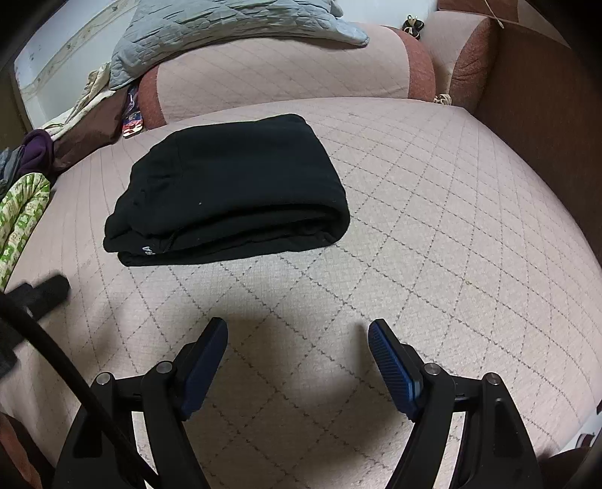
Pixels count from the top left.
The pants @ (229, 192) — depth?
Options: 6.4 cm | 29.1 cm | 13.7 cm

13.7 cm

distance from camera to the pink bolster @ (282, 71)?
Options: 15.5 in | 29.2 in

15.5 in

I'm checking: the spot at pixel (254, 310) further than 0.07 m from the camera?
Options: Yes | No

Yes

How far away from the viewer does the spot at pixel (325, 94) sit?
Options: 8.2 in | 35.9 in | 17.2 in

17.2 in

